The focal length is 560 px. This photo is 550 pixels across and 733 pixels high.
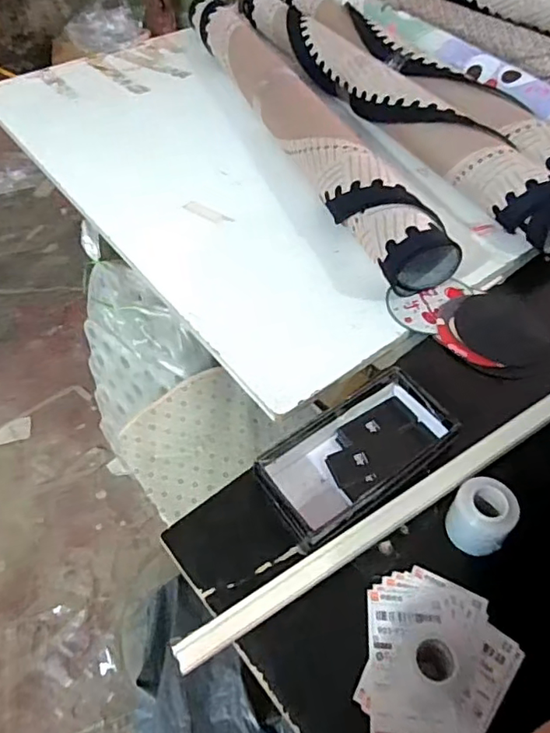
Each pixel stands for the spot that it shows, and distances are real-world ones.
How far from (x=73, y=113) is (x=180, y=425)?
734mm

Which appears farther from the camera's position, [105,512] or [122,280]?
[105,512]

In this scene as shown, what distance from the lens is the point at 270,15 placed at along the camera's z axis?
4.387 ft

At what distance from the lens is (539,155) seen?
2.960 feet

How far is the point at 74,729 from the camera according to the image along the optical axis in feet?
3.727

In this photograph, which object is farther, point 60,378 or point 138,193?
point 60,378

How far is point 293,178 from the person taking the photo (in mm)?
990

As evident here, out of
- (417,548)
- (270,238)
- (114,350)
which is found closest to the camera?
(417,548)

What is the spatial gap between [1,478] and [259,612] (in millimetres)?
1185

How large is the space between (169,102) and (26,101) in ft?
1.068

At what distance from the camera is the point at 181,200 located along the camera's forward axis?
38.64 inches

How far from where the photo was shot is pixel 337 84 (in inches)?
44.77

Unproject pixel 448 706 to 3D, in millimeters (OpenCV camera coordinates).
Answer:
(153, 299, 510)

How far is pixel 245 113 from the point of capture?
1132 millimetres

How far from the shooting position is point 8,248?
2.034m

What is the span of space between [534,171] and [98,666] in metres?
1.266

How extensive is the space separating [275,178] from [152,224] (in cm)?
24.2

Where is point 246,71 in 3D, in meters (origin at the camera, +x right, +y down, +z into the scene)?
(-0.060, -0.616, 1.125)

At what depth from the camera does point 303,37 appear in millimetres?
1230

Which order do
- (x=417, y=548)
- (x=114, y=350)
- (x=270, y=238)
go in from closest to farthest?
1. (x=417, y=548)
2. (x=270, y=238)
3. (x=114, y=350)

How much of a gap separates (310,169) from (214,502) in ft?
1.979

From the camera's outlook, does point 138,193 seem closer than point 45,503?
Yes

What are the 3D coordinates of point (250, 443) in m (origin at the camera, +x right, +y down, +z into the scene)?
(-0.045, 0.141, 1.046)
